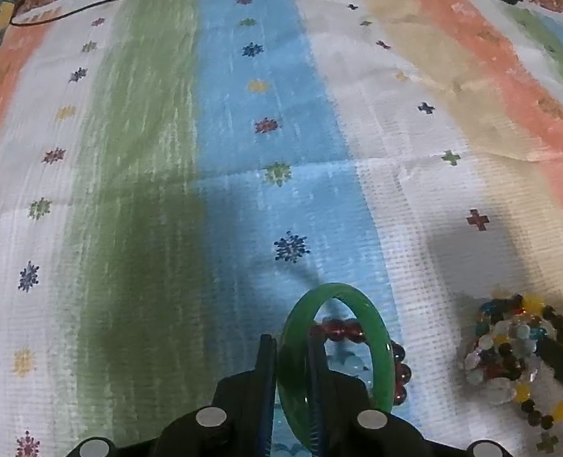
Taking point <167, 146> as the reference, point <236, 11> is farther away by eleven centimetres.
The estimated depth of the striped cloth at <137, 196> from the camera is twenty-six centimetres.
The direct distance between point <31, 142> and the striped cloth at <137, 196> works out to fourteen centimetres.
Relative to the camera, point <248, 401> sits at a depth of eight centimetres.
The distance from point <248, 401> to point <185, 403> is thirteen centimetres.
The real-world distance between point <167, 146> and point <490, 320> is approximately twenty-seven centimetres.
